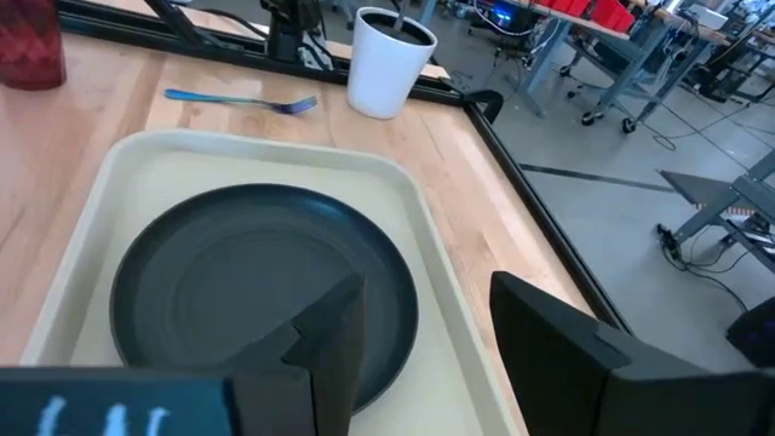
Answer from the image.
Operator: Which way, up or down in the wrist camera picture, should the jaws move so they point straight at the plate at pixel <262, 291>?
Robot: It's down.
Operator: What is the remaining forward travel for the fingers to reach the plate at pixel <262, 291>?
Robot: Close to 8.4 inches.
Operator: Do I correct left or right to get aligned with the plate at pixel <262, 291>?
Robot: Hmm, left.
